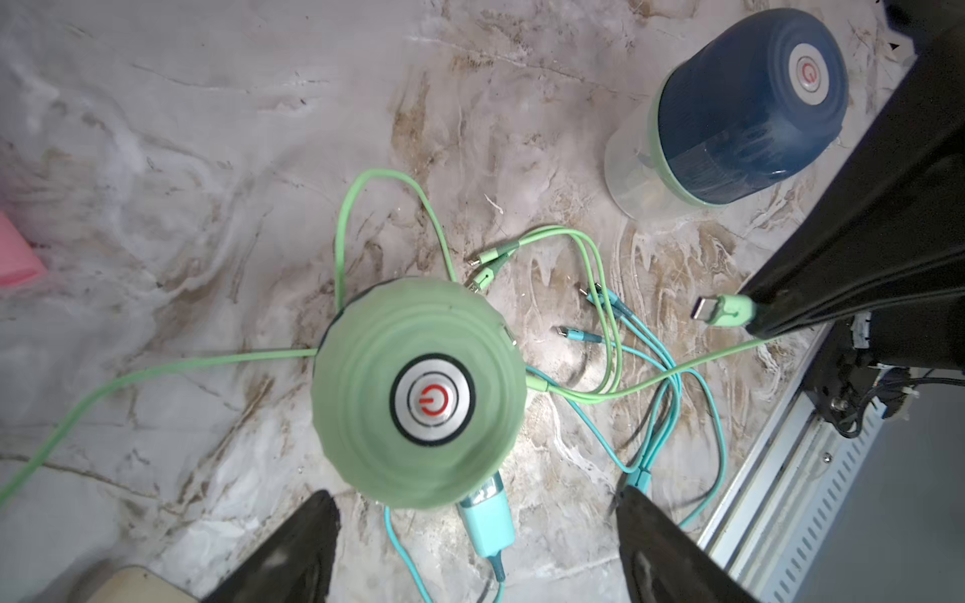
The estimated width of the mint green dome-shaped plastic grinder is 7.4 cm.
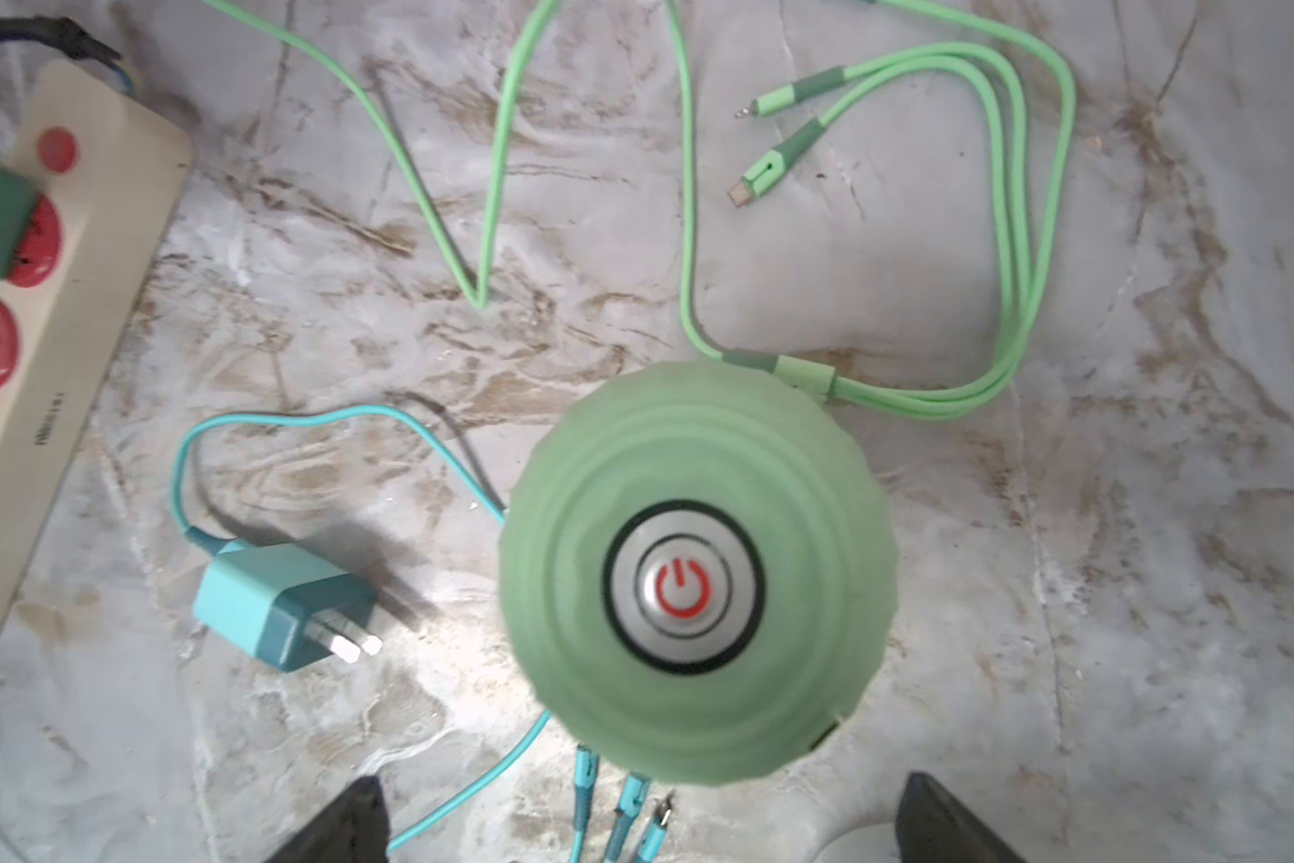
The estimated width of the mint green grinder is 7.2 cm.
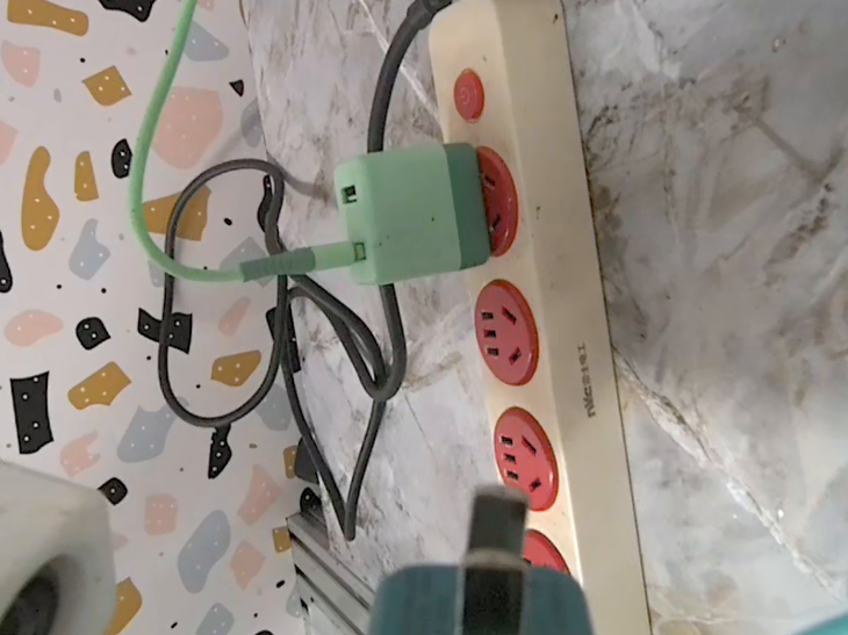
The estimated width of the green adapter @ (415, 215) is 4.8 cm.
